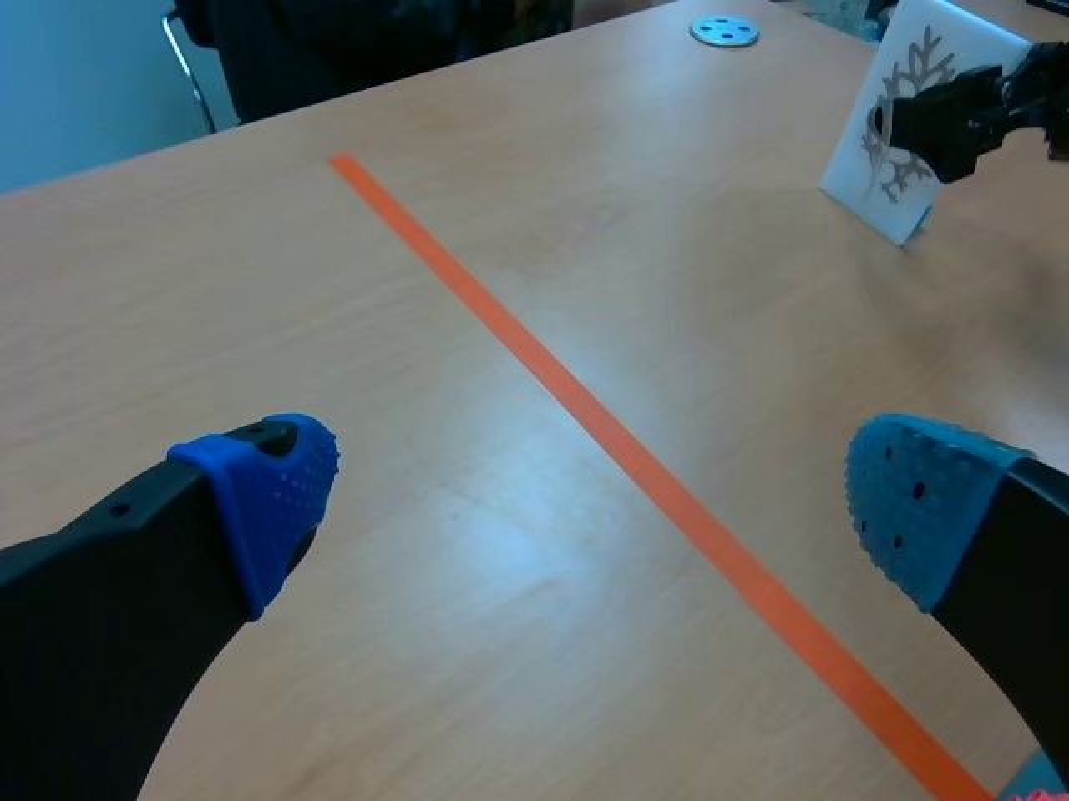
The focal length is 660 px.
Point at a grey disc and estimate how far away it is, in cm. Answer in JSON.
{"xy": [724, 30], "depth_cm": 73.3}
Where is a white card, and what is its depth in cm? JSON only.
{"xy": [864, 172], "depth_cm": 50.5}
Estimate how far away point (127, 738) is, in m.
0.074
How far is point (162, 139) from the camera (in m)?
1.026
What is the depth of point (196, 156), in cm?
54.4
